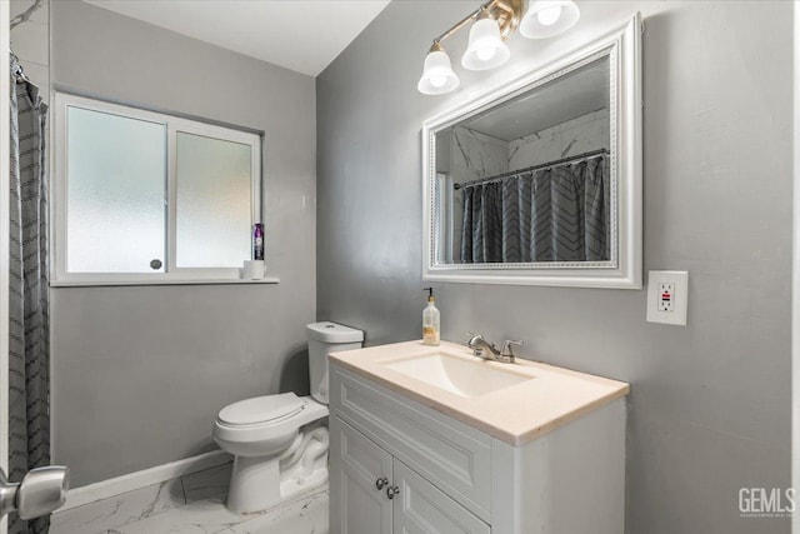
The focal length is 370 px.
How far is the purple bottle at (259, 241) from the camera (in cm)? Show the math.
Edges: (258, 222), (258, 260)
Real span ~ 22.6 cm
Span in pixels = 260 - 222 = 38 px
Distance from the camera = focal length * real span / span in pixels = 370 * 22.6 / 38 = 220.1 cm
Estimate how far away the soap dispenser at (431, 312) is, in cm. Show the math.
Edges: (431, 287), (431, 345)
Real span ~ 23.1 cm
Span in pixels = 345 - 287 = 58 px
Distance from the camera = focal length * real span / span in pixels = 370 * 23.1 / 58 = 147.4 cm
